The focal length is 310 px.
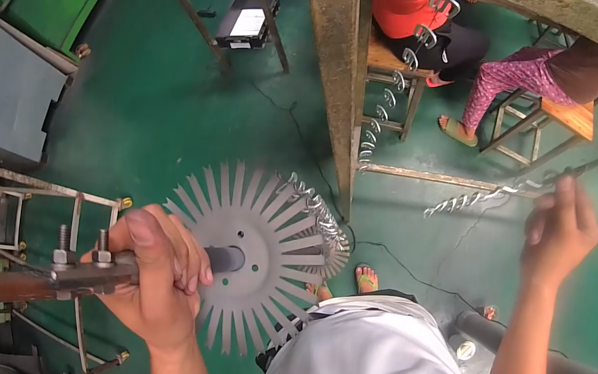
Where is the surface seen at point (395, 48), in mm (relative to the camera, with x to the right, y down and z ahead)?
(331, -515, 988)

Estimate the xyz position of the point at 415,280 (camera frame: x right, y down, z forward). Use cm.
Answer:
(57.3, 46.3, 138.3)

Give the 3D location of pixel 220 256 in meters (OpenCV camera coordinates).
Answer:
(-0.089, 0.075, 0.327)

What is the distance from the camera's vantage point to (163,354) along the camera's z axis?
0.190m

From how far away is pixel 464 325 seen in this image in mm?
1229

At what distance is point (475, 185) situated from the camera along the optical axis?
115.6cm

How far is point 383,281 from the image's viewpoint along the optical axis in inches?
55.71

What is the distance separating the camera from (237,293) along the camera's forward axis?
31.2 centimetres

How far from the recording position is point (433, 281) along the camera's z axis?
1373 millimetres

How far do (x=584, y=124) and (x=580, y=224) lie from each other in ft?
3.785

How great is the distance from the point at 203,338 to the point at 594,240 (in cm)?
45.0

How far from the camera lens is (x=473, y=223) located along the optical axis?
1406 mm

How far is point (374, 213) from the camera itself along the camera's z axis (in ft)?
4.933

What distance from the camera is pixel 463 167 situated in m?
1.625
